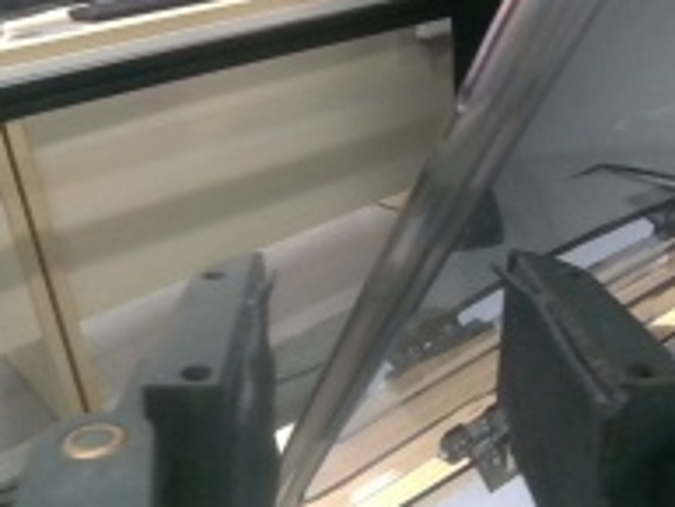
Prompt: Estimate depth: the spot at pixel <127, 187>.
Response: 1361 mm

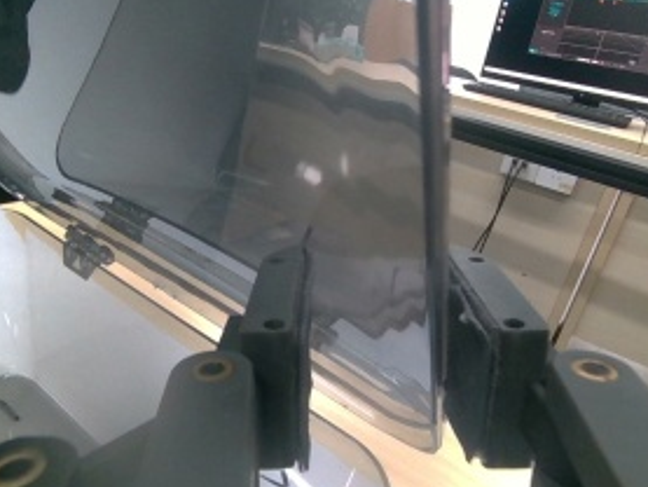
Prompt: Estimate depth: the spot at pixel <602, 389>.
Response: 66 mm

